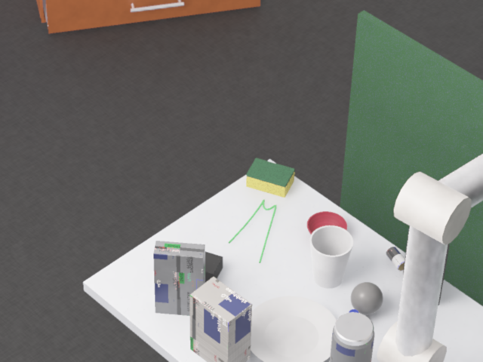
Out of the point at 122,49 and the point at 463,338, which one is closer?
the point at 463,338

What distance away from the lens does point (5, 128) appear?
14.026 ft

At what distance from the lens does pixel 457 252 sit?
3.432 meters

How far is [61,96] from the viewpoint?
438.8cm

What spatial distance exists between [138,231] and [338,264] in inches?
44.49

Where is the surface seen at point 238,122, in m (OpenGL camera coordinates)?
(-0.010, 0.174, -4.316)

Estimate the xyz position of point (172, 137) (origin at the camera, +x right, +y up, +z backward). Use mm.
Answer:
(-203, 128, -4261)

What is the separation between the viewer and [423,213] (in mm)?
2393

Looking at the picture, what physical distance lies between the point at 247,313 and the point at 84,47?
1.984 metres

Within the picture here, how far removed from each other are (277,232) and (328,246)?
0.501ft

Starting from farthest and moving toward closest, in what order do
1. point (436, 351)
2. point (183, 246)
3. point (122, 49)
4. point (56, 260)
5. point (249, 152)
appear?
point (122, 49)
point (249, 152)
point (56, 260)
point (183, 246)
point (436, 351)

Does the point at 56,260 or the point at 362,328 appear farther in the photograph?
the point at 56,260

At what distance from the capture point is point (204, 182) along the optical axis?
412.6cm

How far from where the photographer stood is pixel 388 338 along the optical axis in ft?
8.786

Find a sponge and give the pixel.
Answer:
(270, 177)

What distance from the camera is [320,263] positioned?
2961 millimetres

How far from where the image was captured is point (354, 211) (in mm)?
3660

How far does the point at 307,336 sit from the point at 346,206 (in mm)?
811

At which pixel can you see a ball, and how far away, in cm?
(367, 298), 292.1 cm
